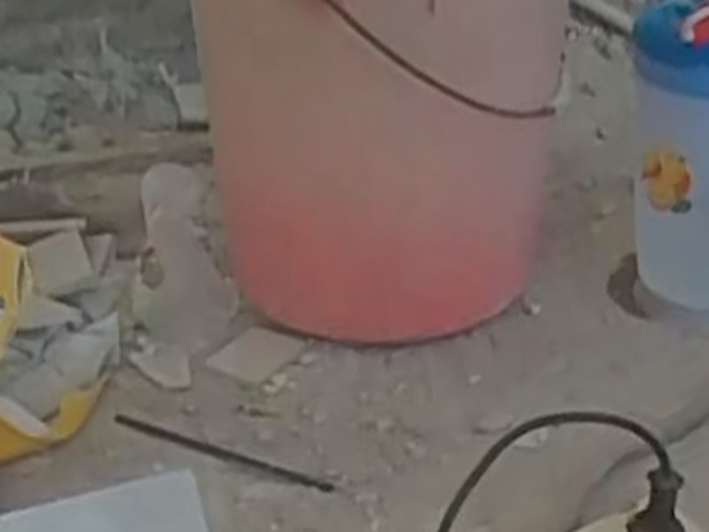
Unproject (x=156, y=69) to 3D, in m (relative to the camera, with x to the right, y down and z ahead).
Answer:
(-0.239, -0.238, 1.578)

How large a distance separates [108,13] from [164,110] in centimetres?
15.9

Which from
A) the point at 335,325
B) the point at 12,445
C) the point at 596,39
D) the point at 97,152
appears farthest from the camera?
the point at 596,39

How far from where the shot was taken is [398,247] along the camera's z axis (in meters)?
1.152

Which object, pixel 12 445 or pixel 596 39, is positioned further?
pixel 596 39

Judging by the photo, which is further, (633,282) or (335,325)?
(335,325)

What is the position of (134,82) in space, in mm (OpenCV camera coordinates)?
(-269, -224, 1593)

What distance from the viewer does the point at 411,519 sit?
88.0cm

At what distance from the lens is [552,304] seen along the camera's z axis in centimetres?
109.4

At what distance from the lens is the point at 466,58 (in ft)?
2.997

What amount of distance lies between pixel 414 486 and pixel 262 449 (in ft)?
0.410

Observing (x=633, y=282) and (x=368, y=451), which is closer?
(x=368, y=451)

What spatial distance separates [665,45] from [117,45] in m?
0.836

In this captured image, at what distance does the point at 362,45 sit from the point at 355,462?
0.301 metres

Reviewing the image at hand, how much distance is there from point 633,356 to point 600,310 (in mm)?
82

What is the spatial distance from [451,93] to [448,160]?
0.335ft

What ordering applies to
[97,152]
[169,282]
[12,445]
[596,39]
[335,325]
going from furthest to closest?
[596,39] → [97,152] → [335,325] → [169,282] → [12,445]

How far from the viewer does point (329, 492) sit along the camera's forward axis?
0.913m

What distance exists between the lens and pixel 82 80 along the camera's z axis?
1592 millimetres

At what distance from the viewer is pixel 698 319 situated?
1068mm

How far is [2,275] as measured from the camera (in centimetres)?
95.7

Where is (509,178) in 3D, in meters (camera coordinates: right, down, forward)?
(0.133, -0.075, 1.108)

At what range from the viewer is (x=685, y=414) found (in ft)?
3.147
